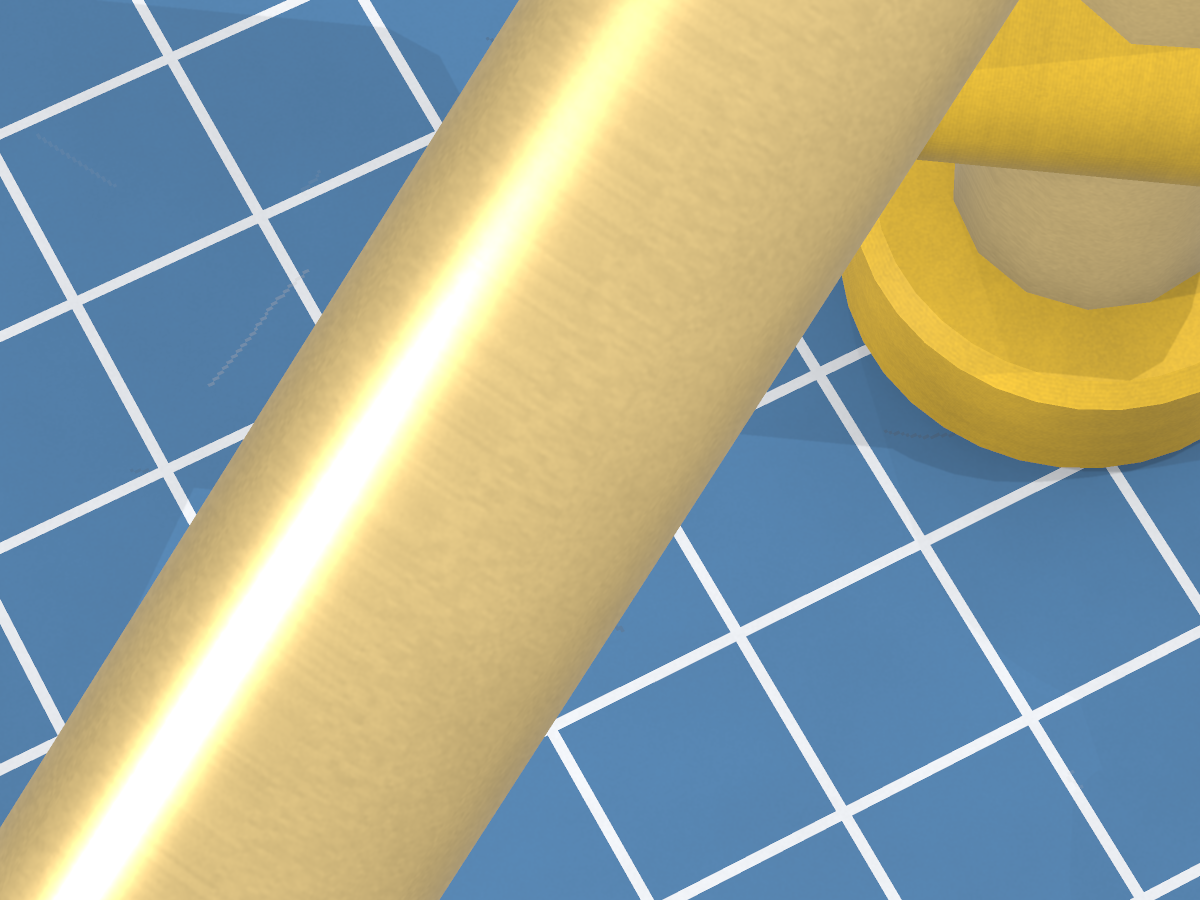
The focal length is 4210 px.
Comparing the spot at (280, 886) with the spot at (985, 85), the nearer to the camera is the spot at (280, 886).
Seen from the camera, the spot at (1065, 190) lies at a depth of 75.4 cm.
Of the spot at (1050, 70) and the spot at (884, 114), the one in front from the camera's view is the spot at (884, 114).
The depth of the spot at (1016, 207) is 77.1 cm.
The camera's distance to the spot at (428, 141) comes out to 84.2 cm.
